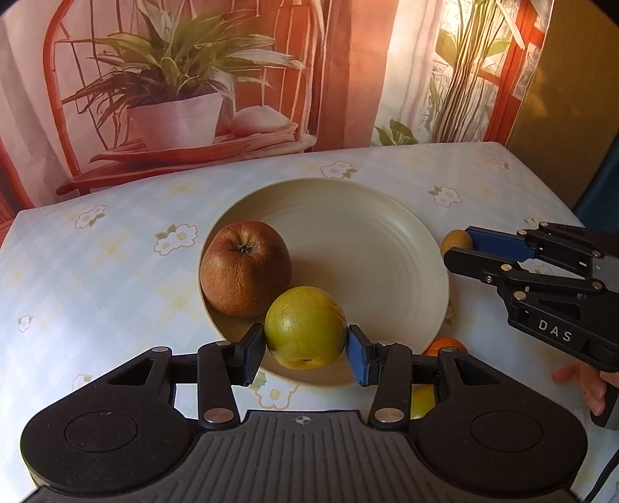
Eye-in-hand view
Operator: If the robot turned its wrist camera as little as possible so that the small brownish-yellow fruit at pixel <459, 238> ended up dead centre, would it turn left or right?
Robot: Right.
Operator: A robot computes the horizontal offset from the yellow-green round fruit at pixel <306, 331> to the small brownish-yellow fruit at pixel <459, 238> in image pixels, with x increasing rightward. Is that offset positive or negative?
Robot: Positive.
